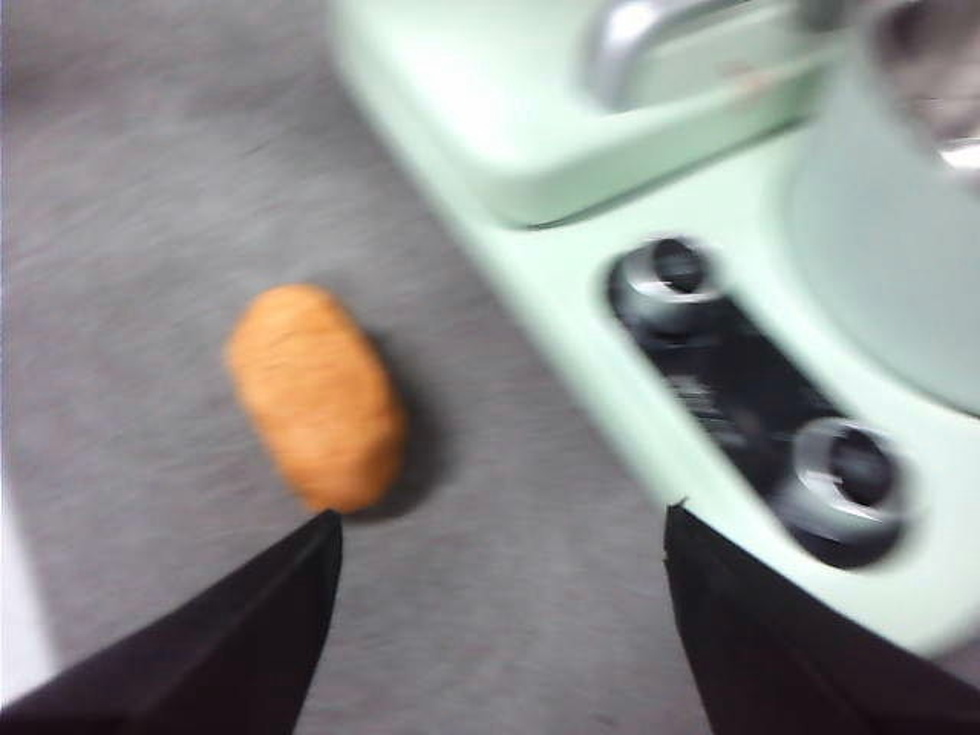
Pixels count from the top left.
the orange-brown potato at x=316, y=394 distance from fingertips:
14cm.
